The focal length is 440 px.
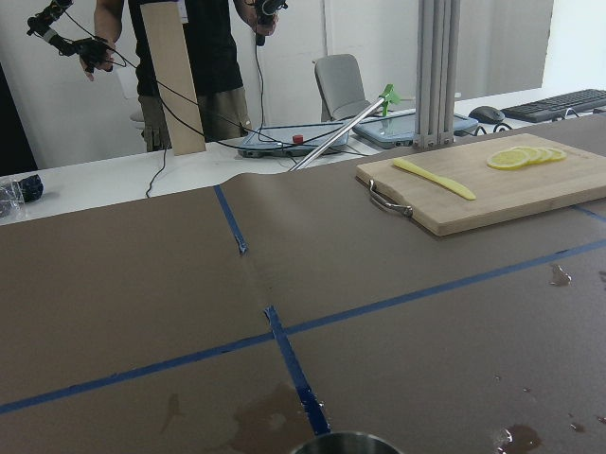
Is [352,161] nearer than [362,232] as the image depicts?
No

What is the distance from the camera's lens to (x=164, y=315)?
1.364 ft

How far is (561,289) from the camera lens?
0.398m

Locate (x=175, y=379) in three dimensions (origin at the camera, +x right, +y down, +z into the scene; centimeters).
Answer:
(-9.9, 11.6, 34.1)

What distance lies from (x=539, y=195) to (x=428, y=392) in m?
0.343

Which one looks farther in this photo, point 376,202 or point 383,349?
point 376,202

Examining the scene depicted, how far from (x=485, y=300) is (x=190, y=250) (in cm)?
32.8

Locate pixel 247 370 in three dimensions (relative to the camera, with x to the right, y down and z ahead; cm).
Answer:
(-4.3, 11.0, 34.3)

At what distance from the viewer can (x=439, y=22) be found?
0.694 m

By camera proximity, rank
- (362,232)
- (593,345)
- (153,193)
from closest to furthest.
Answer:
1. (593,345)
2. (362,232)
3. (153,193)

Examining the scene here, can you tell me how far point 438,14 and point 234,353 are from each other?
24.05 inches

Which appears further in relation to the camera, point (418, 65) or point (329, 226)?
point (418, 65)

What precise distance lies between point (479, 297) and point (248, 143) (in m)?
0.922

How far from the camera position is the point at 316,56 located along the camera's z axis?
256.8cm

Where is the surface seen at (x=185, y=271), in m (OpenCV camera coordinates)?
(-0.130, 0.047, 0.483)

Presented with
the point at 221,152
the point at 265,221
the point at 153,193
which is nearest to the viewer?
the point at 265,221

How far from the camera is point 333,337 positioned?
368 mm

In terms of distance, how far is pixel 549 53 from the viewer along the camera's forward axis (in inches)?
89.31

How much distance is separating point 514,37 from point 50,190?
2.392m

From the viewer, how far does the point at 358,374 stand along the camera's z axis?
329 mm

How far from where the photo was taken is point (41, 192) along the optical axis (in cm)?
105.5

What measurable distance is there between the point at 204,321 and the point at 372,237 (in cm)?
21.8

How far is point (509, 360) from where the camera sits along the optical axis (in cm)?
32.7
